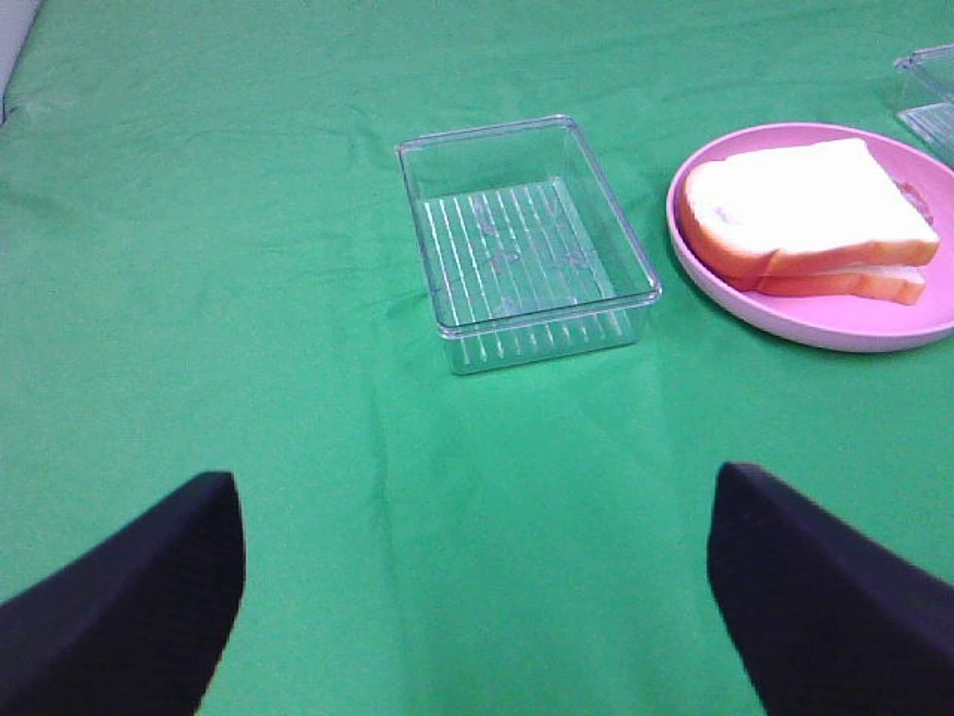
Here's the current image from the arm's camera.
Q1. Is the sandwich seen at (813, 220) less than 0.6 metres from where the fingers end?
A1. Yes.

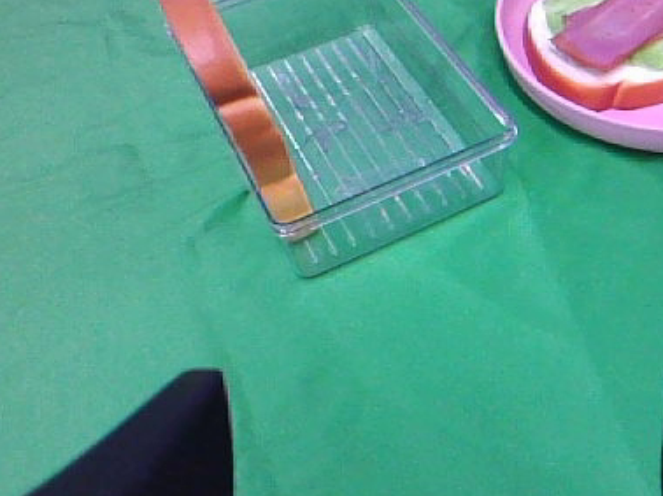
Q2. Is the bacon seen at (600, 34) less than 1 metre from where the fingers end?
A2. Yes.

